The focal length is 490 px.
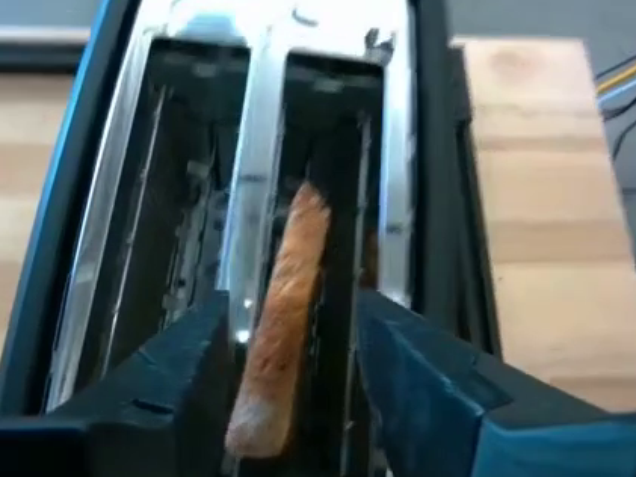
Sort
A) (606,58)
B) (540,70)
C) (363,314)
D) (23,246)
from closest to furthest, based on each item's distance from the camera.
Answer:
(363,314) < (23,246) < (540,70) < (606,58)

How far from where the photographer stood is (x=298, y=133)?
0.180 meters

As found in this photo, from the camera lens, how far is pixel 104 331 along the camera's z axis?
0.473ft

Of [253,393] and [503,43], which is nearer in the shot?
[253,393]

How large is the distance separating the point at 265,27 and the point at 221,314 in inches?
4.78

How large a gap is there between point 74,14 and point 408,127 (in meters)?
1.521

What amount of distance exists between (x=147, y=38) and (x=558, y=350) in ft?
1.029

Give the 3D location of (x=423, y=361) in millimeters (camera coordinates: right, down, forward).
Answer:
(15, 18, 75)

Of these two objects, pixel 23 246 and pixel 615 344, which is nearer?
pixel 23 246

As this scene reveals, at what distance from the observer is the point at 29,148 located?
325mm

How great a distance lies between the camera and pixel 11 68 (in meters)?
0.334

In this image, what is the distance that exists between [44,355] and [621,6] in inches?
76.56

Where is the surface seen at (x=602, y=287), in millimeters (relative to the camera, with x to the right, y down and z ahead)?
(192, 33, 359)

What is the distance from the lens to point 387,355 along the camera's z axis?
0.089m

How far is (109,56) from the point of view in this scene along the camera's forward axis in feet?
0.531

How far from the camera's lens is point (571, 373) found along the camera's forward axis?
339 mm

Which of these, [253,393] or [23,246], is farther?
[23,246]

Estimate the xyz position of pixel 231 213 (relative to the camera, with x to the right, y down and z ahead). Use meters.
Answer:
(-0.027, -0.008, 0.151)

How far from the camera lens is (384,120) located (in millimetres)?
173

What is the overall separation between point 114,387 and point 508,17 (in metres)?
1.739

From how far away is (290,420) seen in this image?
0.137 m

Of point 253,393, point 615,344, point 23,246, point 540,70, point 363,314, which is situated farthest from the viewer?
point 540,70

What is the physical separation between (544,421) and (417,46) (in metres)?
0.159
